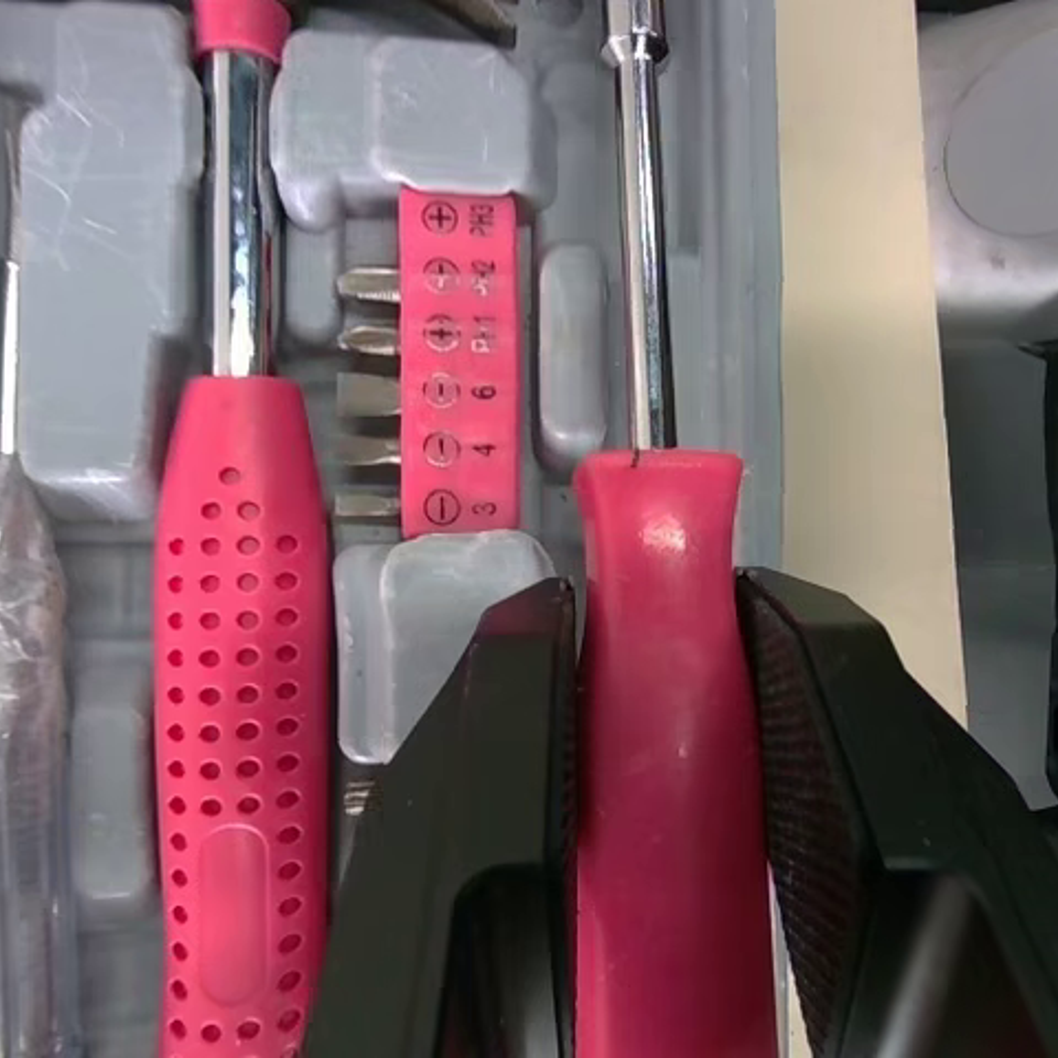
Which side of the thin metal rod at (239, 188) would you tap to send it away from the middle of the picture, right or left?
Right
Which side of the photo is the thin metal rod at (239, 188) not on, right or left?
Right
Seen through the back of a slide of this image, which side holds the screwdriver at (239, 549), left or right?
Right
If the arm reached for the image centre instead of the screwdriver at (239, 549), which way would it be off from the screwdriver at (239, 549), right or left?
Right
